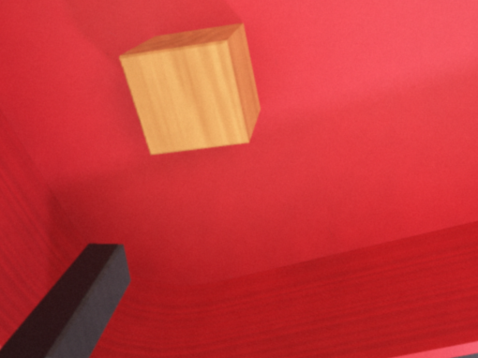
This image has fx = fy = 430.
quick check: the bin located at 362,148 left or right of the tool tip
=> Right
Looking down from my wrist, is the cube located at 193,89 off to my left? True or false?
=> True
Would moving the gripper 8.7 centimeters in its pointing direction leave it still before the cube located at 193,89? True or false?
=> False
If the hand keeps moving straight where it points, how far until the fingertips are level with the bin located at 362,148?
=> Approximately 3.2 inches
